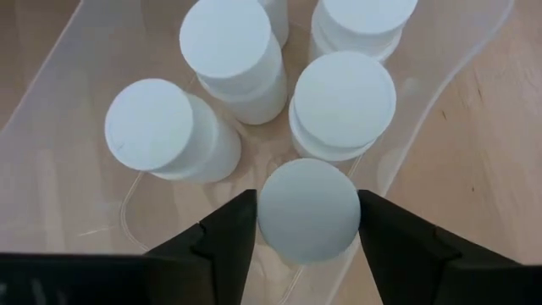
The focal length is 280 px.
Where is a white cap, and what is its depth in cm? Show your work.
Pixel: (149, 118)
Edges: (115, 157), (182, 90)
Apparent size = sqrt((182 - 115)^2 + (157 - 90)^2) = 95 px
Real size: about 3.6 cm
Depth = focal length * real size / apparent size = 280 * 3.6 / 95 = 10.6 cm
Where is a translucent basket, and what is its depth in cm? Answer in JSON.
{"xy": [83, 206], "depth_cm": 17.7}
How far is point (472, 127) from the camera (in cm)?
16.0
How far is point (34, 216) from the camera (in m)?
0.180
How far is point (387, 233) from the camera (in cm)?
7.9
